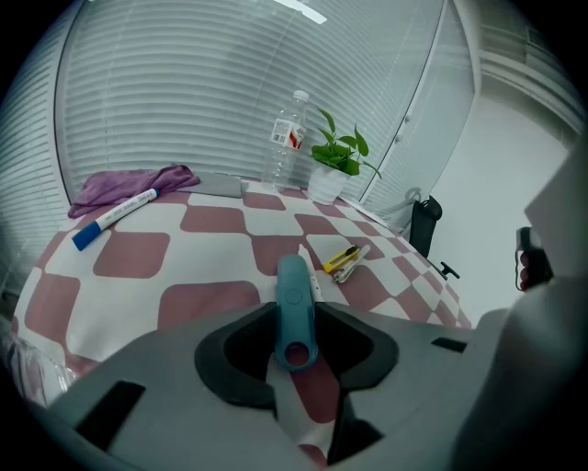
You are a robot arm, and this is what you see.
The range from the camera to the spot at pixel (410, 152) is 57 cm.
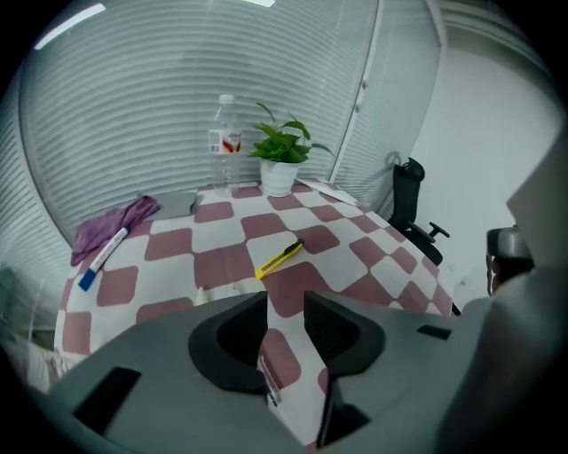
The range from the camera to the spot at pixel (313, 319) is 8 cm.
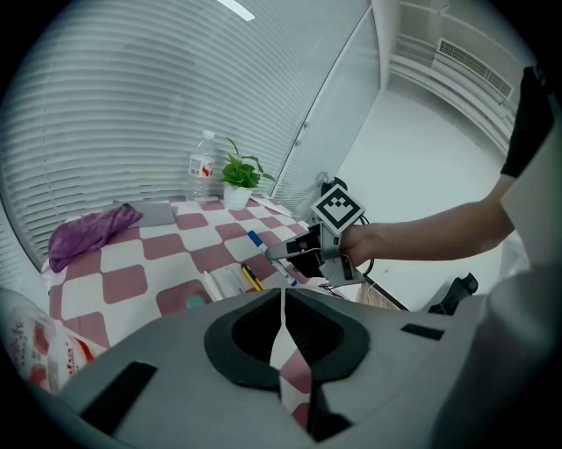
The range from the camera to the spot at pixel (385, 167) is 125 cm.
